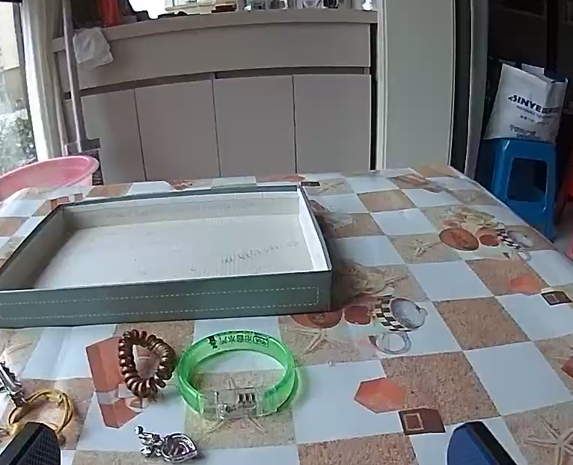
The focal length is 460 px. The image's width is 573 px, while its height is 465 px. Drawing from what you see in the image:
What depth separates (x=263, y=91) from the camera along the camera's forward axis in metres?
1.622

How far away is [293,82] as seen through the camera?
161.2 cm

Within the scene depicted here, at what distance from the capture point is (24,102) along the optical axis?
1.557 metres

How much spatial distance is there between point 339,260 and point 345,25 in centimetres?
136.0

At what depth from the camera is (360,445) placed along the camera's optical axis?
0.752ft

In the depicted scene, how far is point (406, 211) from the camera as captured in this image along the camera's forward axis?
54.2 cm

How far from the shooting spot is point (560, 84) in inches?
57.60

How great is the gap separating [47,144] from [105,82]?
0.325 metres

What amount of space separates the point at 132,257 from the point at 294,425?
0.266 m

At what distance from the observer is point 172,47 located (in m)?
1.520

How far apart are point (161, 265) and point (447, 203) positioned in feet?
1.157

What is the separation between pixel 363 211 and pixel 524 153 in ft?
4.686

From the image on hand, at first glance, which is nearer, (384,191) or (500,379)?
(500,379)

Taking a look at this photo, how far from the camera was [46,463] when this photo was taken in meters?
0.085

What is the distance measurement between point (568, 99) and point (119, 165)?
2.061m

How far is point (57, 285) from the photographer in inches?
15.39

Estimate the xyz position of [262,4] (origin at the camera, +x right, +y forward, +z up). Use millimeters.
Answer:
(-94, 1959, 1072)

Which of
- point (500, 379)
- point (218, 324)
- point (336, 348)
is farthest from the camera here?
point (218, 324)

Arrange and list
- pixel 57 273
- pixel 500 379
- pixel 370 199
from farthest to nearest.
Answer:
1. pixel 370 199
2. pixel 57 273
3. pixel 500 379

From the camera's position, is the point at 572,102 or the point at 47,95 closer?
the point at 47,95

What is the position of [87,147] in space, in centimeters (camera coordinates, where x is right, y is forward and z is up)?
(-70.7, 154.0, 32.4)

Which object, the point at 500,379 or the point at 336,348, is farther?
the point at 336,348

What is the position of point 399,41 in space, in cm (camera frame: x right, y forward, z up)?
(38.8, 145.2, 66.1)
